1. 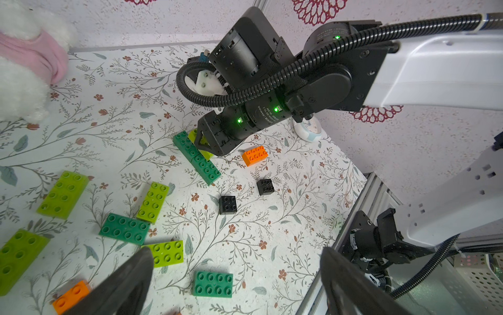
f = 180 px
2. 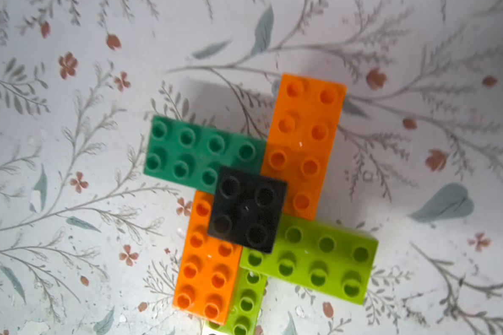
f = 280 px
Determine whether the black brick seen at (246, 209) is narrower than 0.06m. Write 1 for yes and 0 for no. 1
